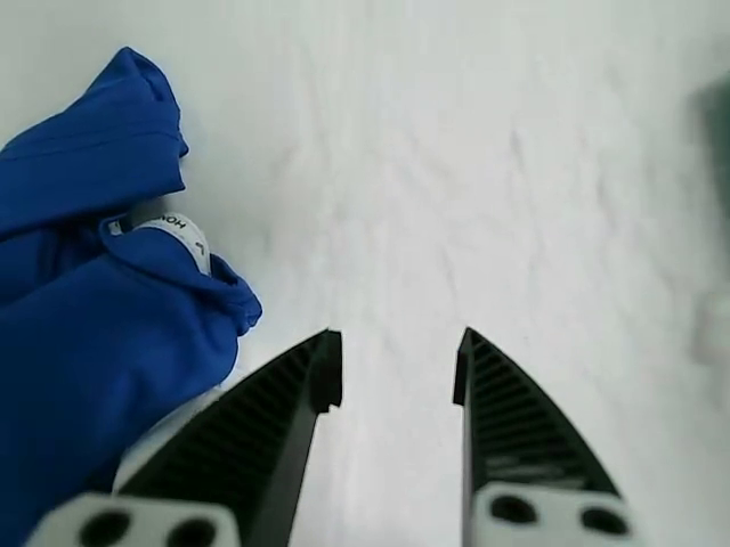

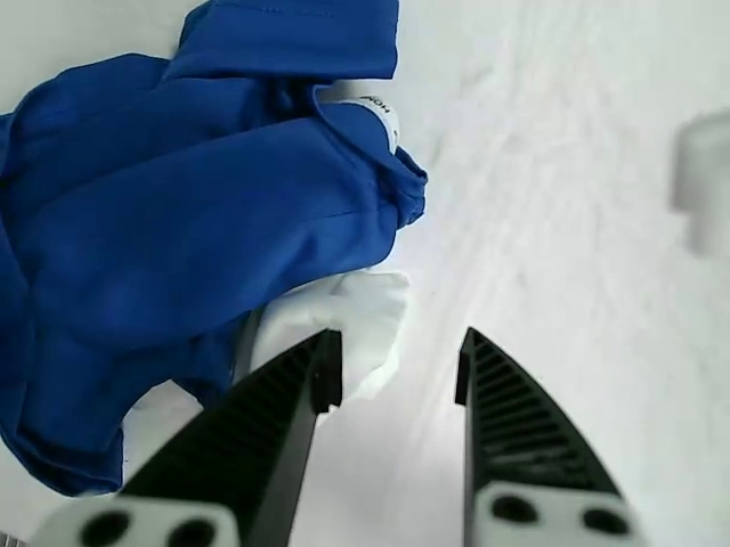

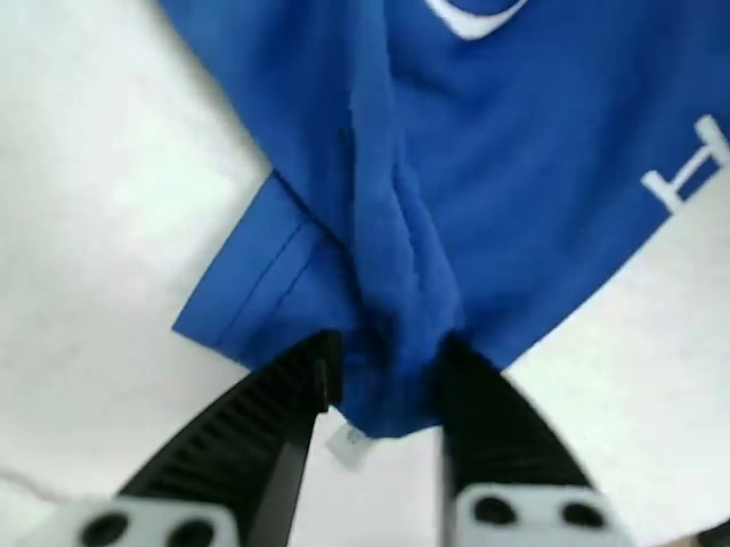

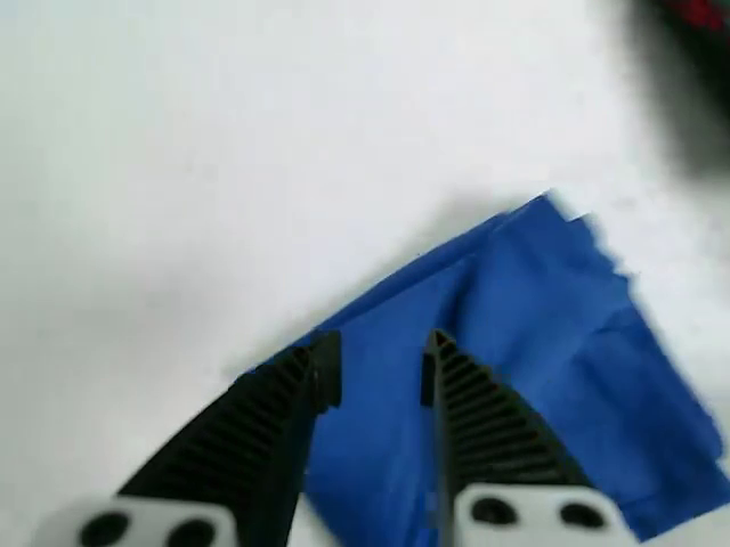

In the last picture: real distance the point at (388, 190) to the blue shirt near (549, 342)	10 cm
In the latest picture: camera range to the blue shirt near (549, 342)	23 cm
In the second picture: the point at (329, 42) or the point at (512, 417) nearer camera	The point at (512, 417)
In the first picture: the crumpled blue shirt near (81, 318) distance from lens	19 cm
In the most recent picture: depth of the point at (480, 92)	24 cm
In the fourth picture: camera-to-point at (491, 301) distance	23 cm
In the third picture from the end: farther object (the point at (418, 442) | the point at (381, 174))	The point at (418, 442)
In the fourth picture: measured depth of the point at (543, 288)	23 cm
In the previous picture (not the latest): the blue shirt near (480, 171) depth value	12 cm
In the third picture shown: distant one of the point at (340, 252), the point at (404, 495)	The point at (404, 495)
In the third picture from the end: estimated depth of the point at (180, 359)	20 cm
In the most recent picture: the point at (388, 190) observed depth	24 cm
